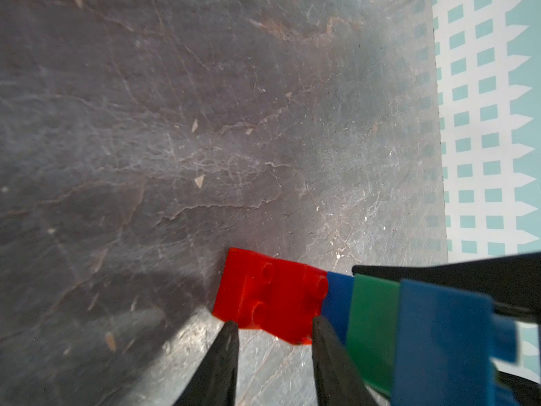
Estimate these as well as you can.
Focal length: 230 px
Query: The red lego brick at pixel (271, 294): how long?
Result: 5.0 centimeters
